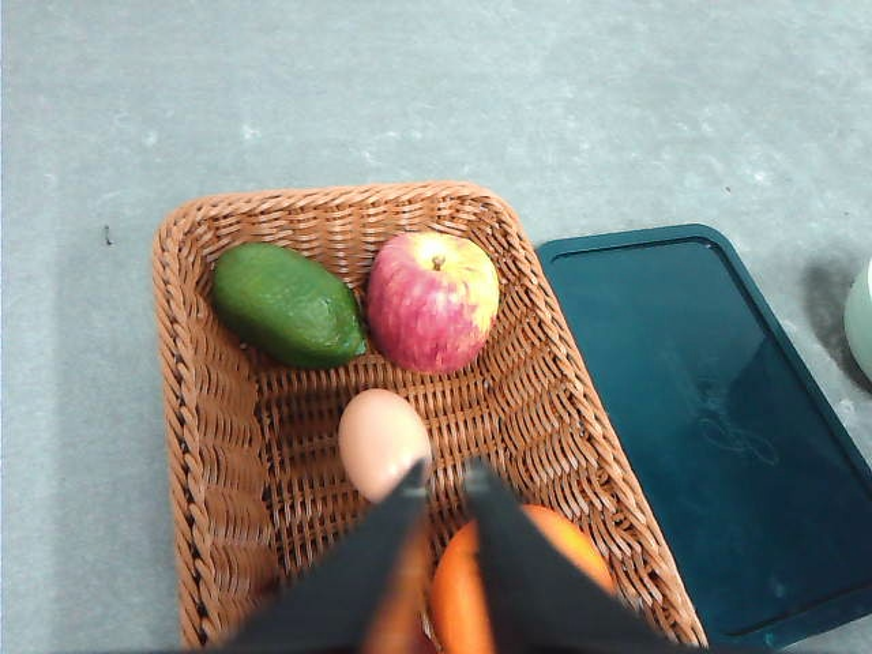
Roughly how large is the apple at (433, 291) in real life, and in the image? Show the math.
Physical span ≈ 7.5 cm
Endpoints: (414, 370), (448, 234)
Span in pixels = √((448 - 414)² + (370 - 234)²) = 140 px
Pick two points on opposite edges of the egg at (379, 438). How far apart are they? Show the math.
Physical span ≈ 4.2 cm
Endpoints: (344, 466), (415, 411)
Span in pixels = √((415 - 344)² + (466 - 411)²) = 90 px
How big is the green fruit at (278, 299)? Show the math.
Physical span ≈ 8.5 cm
Endpoints: (217, 264), (364, 350)
Span in pixels = √((364 - 217)² + (350 - 264)²) = 170 px
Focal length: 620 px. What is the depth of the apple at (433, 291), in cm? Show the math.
Depth = focal length · physical span / span in pixels = 620 · 7.5 / 140 = 33.2 cm
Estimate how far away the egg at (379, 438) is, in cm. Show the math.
Depth = focal length · physical span / span in pixels = 620 · 4.2 / 90 = 28.9 cm
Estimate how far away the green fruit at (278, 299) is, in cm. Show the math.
Depth = focal length · physical span / span in pixels = 620 · 8.5 / 170 = 31.0 cm
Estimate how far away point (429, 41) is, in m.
0.546
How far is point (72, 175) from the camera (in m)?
0.396
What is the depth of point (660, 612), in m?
0.266
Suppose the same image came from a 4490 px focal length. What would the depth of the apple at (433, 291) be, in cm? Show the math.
Depth = focal length · physical span / span in pixels = 4490 · 7.5 / 140 = 240.5 cm
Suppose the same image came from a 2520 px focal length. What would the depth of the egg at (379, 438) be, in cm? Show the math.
Depth = focal length · physical span / span in pixels = 2520 · 4.2 / 90 = 117.6 cm
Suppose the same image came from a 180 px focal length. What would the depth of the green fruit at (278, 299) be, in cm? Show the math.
Depth = focal length · physical span / span in pixels = 180 · 8.5 / 170 = 9.0 cm
